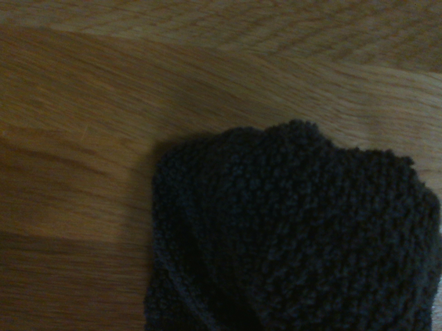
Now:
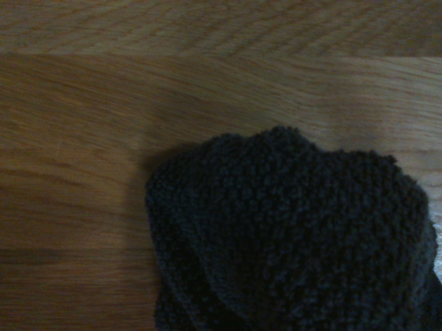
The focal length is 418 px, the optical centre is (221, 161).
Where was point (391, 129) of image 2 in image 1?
[430, 147]
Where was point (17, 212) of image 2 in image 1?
[34, 196]
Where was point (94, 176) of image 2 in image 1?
[119, 165]
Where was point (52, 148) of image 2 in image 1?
[77, 132]
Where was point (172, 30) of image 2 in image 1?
[213, 22]
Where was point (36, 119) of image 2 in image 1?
[63, 100]
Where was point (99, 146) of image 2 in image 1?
[126, 135]
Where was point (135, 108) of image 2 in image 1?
[168, 99]
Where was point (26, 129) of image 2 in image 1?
[52, 109]
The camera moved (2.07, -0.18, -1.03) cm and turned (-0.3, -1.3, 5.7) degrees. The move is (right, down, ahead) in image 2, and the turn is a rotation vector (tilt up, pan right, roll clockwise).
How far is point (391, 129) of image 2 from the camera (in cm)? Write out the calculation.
Same point in image 1: (430, 147)
Lens distortion: small
Corrected for the turn = (430, 147) rotated by (0.3, 1.3, -5.7) degrees = (439, 123)
Disparity in x = 439 − 391 = 48 px
Pixels from centre = 439 − 221 = 218 px
Depth = (focal length × move right − pixels from centre × move ahead) / disparity = (418 × 2.07 − 218 × (-1.03)) / 48 = (865.26 − (-224.54)) / 48 = 1089.8 / 48 = 22.7 cm
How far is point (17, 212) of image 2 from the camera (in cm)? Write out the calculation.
Same point in image 1: (34, 196)
Lens distortion: small
Corrected for the turn = (34, 196) rotated by (0.3, 1.3, -5.7) degrees = (50, 211)
Disparity in x = 50 − 17 = 33 px
Pixels from centre = 50 − 221 = -171 px
Depth = (focal length × move right − pixels from centre × move ahead) / disparity = (418 × 2.07 − (-171) × (-1.03)) / 33 = (865.26 − 176.13) / 33 = 689.13 / 33 = 20.9 cm
